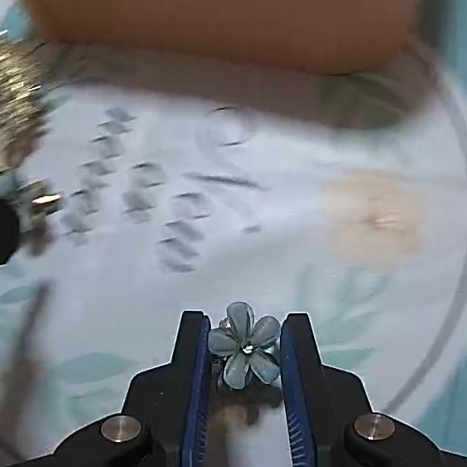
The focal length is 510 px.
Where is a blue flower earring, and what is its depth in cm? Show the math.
Position in the image: (249, 346)
Edge pixels: (243, 302), (243, 387)
Apparent span = 387 - 302 = 85 px
True span ≈ 2.2 cm
Distance from the camera = focal length * true span / apparent span = 510 * 2.2 / 85 = 13.2 cm
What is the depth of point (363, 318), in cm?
13.0
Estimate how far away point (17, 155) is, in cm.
17.6
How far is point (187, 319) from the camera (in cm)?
11.7
